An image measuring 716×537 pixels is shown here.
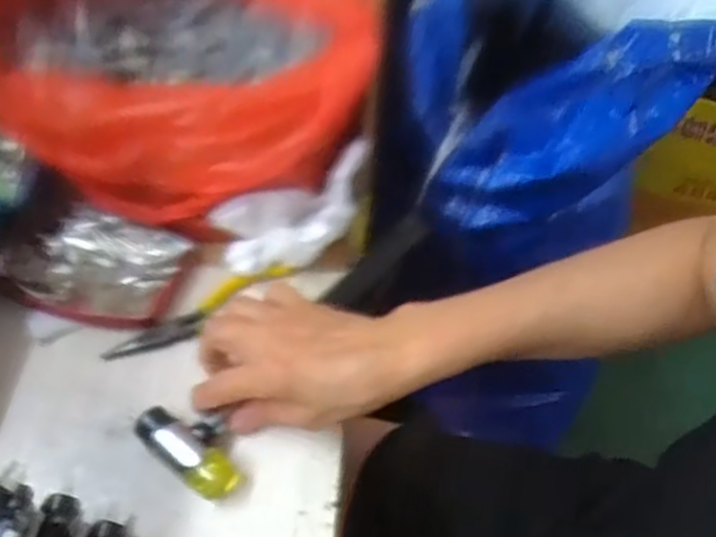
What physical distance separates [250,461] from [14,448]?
0.136 m

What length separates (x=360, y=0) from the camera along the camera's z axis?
1.599 ft

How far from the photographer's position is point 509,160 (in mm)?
545

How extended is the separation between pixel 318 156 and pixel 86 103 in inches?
6.01

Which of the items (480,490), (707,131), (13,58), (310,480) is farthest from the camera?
(707,131)

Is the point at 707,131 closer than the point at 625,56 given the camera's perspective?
No

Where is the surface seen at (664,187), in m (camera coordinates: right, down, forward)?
(0.507, -0.133, 1.138)

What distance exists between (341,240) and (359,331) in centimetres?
10.7

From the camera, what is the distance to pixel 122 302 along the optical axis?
0.487m

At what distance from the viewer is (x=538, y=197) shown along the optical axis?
554mm

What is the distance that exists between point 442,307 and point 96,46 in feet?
1.041

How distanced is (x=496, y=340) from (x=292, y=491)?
0.479 ft

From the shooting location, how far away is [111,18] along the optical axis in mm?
527

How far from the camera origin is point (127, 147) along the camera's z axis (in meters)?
0.460

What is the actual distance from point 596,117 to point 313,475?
1.099 ft

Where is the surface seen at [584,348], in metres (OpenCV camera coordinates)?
(0.133, 0.047, 0.409)

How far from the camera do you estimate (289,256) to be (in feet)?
1.609

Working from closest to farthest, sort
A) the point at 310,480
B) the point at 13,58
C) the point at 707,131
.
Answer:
the point at 310,480, the point at 13,58, the point at 707,131

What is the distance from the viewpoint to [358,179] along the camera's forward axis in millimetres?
486

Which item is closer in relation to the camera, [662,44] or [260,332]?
[260,332]

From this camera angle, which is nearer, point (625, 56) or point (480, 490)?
point (625, 56)

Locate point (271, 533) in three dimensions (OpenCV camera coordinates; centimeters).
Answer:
(-4.8, 14.7, 40.1)

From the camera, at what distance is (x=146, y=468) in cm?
42.4
